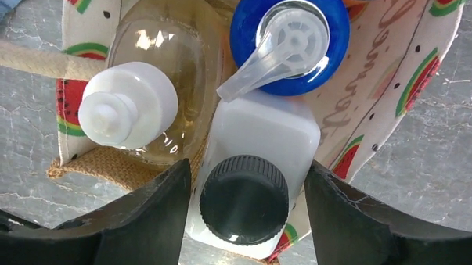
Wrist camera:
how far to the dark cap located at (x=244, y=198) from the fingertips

Close to 3.1 cm.

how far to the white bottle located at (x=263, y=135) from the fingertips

Close to 2.8 cm.

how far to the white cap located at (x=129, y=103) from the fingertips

Close to 6.7 cm.

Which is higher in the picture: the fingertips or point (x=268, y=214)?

The fingertips are higher in the picture.

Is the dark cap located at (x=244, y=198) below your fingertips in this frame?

Yes.

